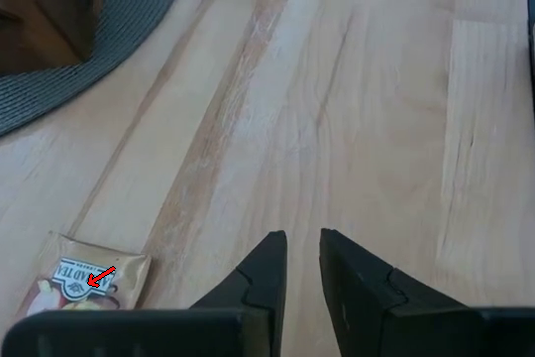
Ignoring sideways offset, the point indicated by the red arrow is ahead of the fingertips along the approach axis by 1.5 inches.
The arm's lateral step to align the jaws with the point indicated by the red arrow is 4.0 inches left.
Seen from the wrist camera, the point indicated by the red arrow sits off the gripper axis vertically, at 1.9 inches down.
